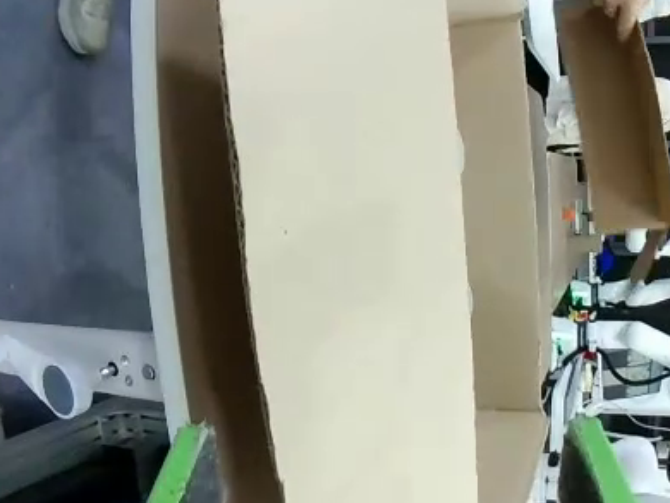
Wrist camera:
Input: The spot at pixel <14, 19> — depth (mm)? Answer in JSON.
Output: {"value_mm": 1126}
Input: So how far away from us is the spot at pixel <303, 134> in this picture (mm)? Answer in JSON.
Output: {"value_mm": 205}
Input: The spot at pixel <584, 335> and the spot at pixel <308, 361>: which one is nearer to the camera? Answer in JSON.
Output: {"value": "spot at pixel <308, 361>"}
